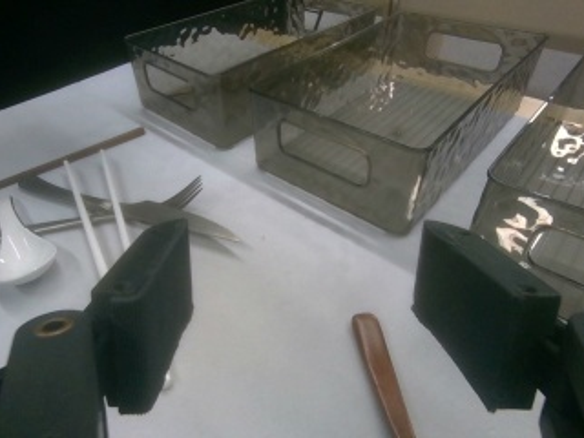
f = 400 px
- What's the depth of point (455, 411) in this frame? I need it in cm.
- 20.7 cm
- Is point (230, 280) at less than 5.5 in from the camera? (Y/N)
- N
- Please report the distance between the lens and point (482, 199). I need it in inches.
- 9.3 in
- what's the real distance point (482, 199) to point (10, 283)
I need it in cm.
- 29.9 cm
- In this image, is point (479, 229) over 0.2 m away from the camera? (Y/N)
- Y
